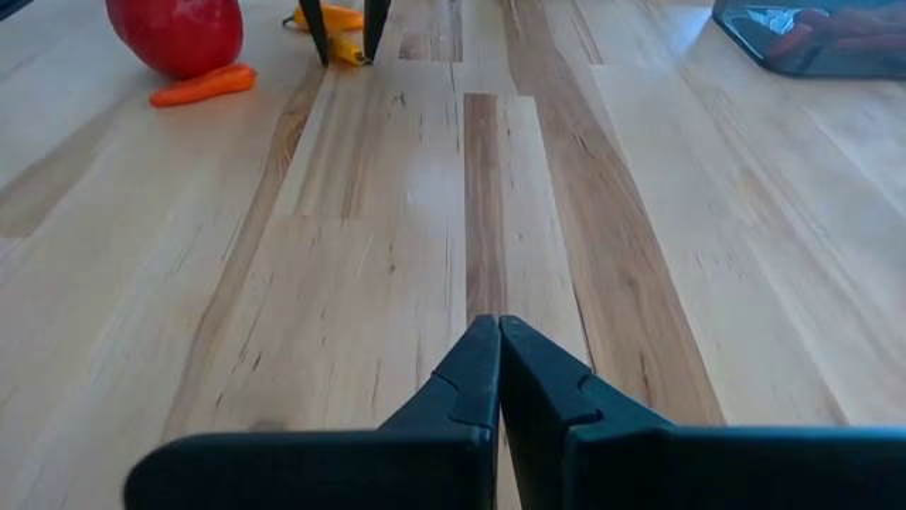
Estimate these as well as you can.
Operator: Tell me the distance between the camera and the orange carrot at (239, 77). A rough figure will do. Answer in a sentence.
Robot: The distance between the lens and the orange carrot at (239, 77) is 26 cm.
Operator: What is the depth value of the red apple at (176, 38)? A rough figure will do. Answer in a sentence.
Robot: Looking through the camera, the red apple at (176, 38) is about 24 cm away.
